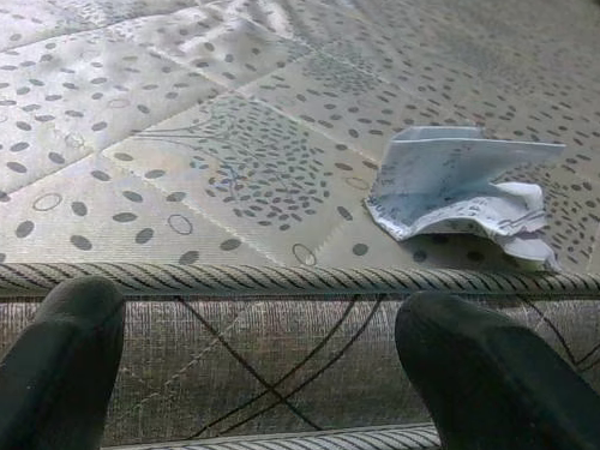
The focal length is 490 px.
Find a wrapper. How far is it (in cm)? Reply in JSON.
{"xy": [463, 190], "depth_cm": 21.6}
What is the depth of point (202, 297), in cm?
17.1
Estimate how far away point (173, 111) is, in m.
0.25
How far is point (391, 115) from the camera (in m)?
0.29
